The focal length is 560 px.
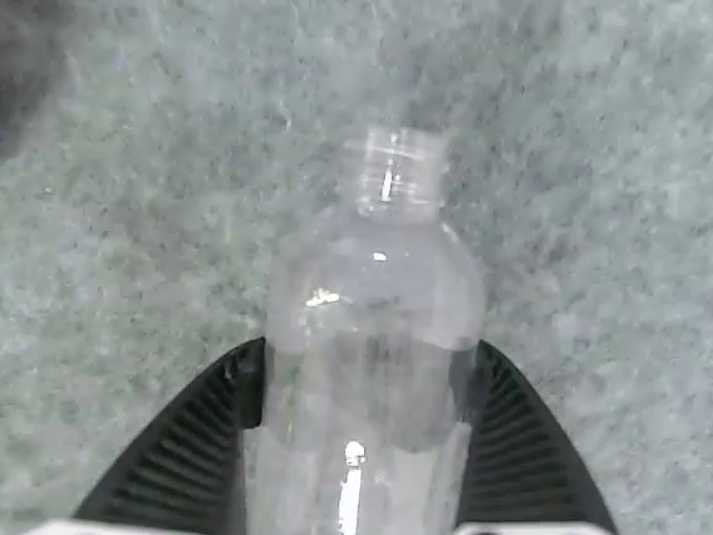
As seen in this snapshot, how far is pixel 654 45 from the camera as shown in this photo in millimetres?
163

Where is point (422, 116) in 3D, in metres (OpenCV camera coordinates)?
(0.018, -0.042, 0.157)

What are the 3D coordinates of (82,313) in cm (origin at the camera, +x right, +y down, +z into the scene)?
(-7.1, 1.2, 14.8)

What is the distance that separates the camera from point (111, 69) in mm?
146

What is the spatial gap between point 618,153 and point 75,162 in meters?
0.15

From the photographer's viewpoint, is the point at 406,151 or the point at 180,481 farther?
the point at 406,151

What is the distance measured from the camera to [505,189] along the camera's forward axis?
159mm

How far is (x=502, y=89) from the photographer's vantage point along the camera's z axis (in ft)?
0.52

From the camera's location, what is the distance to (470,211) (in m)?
0.16

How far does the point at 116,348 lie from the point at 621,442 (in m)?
0.15

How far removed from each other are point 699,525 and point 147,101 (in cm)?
20.6

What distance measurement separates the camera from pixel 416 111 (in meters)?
0.16

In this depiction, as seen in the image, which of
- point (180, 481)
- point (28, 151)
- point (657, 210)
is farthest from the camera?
point (657, 210)

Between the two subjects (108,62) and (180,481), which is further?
(108,62)

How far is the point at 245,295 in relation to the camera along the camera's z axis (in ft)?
0.50

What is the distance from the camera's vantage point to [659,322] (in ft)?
0.55

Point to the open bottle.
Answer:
(378, 305)

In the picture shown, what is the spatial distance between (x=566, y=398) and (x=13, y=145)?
0.542 feet
